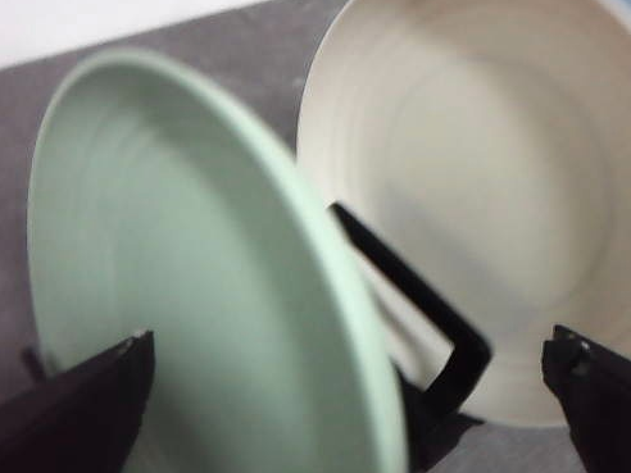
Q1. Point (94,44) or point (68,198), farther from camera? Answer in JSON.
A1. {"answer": "point (94,44)"}

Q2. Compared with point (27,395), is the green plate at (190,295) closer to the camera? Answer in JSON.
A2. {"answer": false}

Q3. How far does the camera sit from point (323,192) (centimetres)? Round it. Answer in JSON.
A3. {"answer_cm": 33}

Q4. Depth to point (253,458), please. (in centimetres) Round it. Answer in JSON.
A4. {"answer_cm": 20}

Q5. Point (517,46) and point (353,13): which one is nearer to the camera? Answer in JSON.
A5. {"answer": "point (517,46)"}

